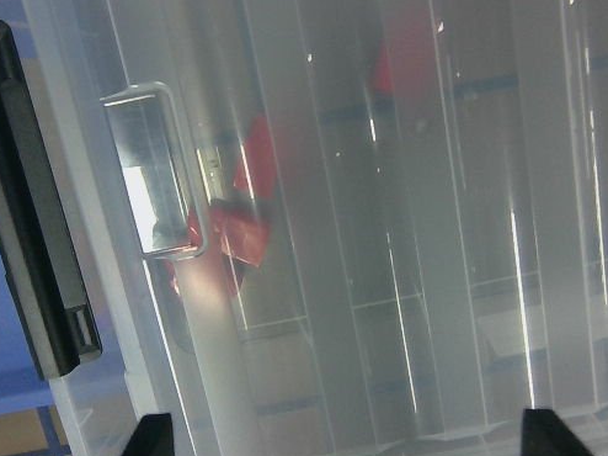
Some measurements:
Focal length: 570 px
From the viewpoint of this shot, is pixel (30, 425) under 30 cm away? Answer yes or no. no
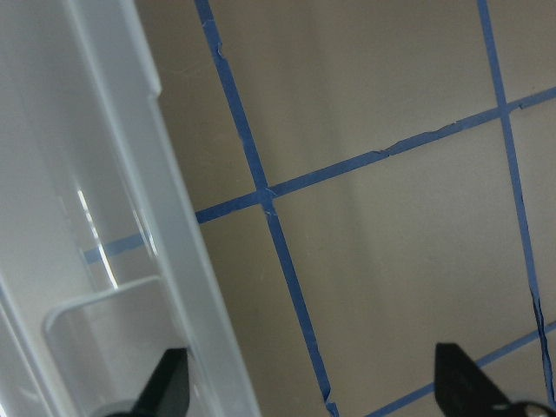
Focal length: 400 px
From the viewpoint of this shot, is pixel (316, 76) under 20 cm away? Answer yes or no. no
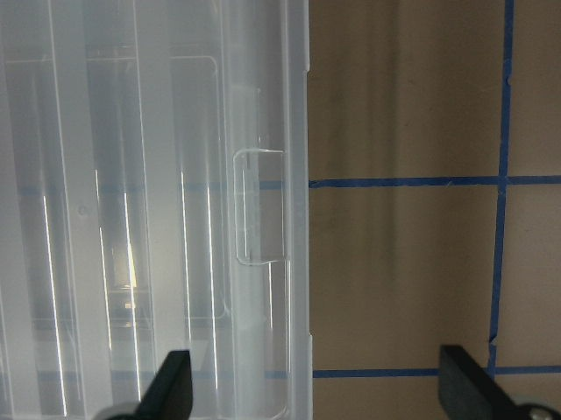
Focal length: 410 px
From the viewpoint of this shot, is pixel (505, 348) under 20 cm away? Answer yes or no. no
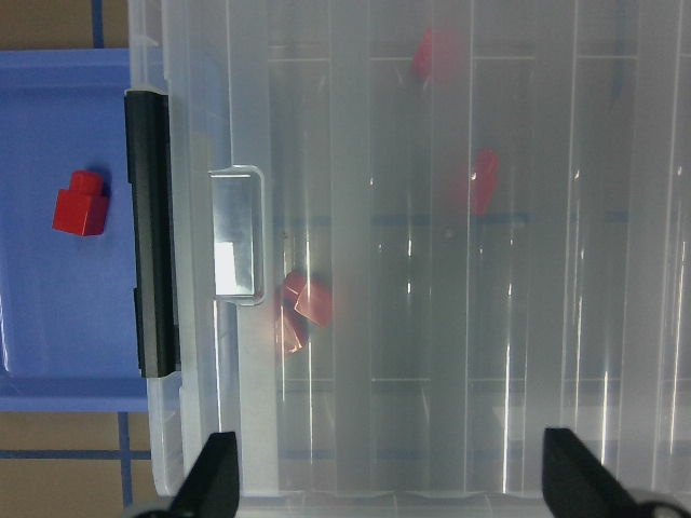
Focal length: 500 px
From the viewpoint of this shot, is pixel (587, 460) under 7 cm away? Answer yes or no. no
